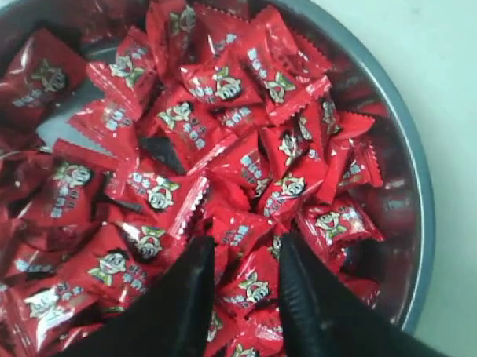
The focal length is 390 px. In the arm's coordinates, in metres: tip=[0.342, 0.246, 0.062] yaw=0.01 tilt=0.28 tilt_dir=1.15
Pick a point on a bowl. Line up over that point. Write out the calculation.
Bowl: at (88, 16)
Where the gripper would land: (232, 216)
Gap right in the picture ≈ -0.061 m
Gap up in the picture ≈ 0.086 m
Picture right, in the arm's axes = (cos(yaw), sin(yaw)) = (cos(0.01), sin(0.01)) = (1.000, 0.010)
Picture up, in the arm's axes = (-sin(yaw), cos(yaw)) = (-0.010, 1.000)
Move = gap right * picture right + gap up * picture up = -0.061 * (1.000, 0.010) + 0.086 * (-0.010, 1.000) = (-0.062, 0.085) m
Target = tip + move = (0.342, 0.246) + (-0.062, 0.085) = (0.280, 0.331) m
Distance to move = sqrt((-0.062)^2 + 0.085^2) = 0.105 m
Lined up before the move (within 0.02 m)? 0.105 >= 0.02, so no
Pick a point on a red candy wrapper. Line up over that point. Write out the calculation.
Red candy wrapper: at (254, 285)
Where the gripper would land: (232, 216)
Gap right in the picture ≈ 0.011 m
Gap up in the picture ≈ -0.034 m
Picture right, in the arm's axes = (cos(yaw), sin(yaw)) = (cos(0.01), sin(0.01)) = (1.000, 0.010)
Picture up, in the arm's axes = (-sin(yaw), cos(yaw)) = (-0.010, 1.000)
Move = gap right * picture right + gap up * picture up = 0.011 * (1.000, 0.010) + (-0.034) * (-0.010, 1.000) = (0.011, -0.034) m
Target = tip + move = (0.342, 0.246) + (0.011, -0.034) = (0.353, 0.212) m
Distance to move = sqrt(0.011^2 + (-0.034)^2) = 0.036 m
Lined up before the move (within 0.02 m)? 0.036 >= 0.02, so no
